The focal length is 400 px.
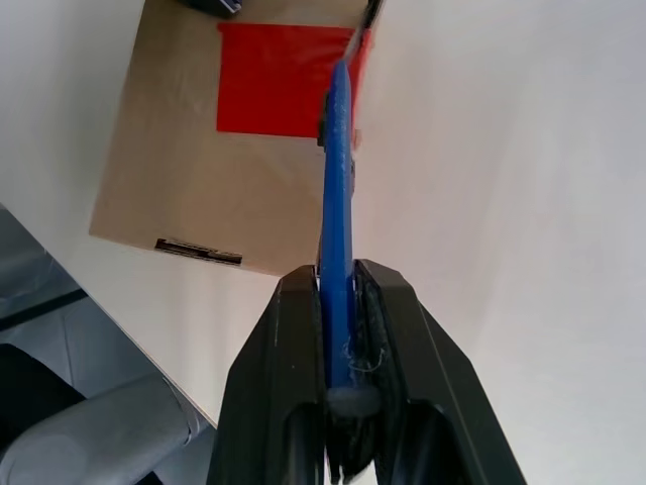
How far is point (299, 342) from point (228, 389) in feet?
0.043

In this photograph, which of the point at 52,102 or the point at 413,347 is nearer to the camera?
the point at 413,347

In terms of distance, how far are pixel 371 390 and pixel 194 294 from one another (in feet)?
0.554

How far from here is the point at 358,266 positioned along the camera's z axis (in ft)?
0.296

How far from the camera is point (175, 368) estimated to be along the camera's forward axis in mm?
215

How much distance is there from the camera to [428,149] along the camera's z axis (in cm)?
21.1

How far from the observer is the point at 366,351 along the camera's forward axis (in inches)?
2.90

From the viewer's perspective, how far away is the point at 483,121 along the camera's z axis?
0.210m

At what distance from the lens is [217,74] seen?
0.160 m

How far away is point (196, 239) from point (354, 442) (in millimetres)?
110

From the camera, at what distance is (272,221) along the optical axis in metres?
0.156

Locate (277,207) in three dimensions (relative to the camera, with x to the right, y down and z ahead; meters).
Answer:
(-0.016, -0.013, 0.156)

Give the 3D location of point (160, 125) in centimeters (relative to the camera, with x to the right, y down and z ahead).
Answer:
(-6.2, -4.6, 15.9)

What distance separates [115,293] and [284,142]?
0.134 m

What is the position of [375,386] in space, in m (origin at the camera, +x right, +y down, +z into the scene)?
(0.010, 0.025, 0.067)

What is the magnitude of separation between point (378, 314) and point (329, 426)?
0.020 meters

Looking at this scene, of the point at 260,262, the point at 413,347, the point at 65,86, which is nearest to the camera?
the point at 413,347

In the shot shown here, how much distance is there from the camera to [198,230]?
6.12 inches

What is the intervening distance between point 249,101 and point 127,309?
0.135 metres

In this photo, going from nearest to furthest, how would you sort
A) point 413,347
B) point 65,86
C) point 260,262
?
point 413,347 → point 260,262 → point 65,86

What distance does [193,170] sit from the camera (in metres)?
0.158

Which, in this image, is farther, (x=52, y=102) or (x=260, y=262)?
(x=52, y=102)
